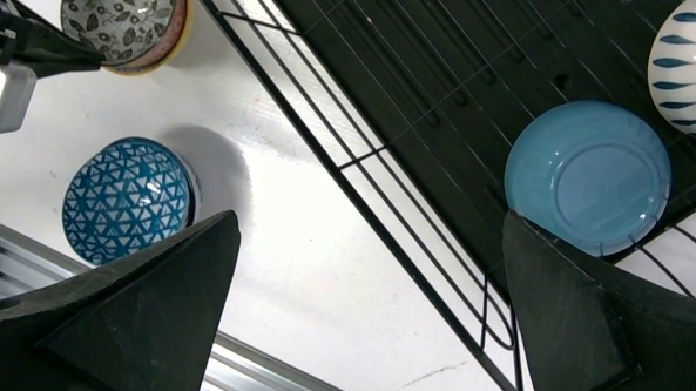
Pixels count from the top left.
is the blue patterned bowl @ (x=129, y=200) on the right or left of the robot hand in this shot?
left
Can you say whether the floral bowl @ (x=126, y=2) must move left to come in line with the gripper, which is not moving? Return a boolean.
False
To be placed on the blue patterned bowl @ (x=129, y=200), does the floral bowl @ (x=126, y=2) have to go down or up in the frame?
down
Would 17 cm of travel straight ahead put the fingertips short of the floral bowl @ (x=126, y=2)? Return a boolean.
True
